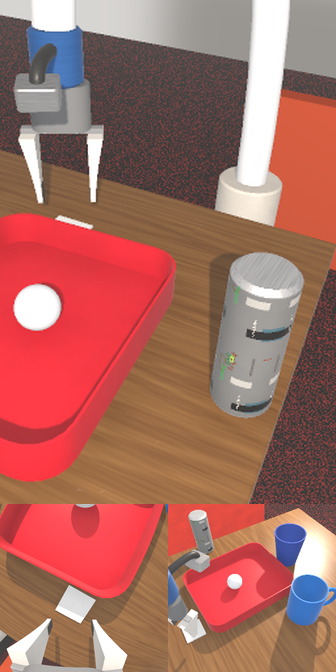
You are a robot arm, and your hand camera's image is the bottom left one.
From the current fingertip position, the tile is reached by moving 4 millimetres to the right, 16 millimetres up and 32 millimetres forward.
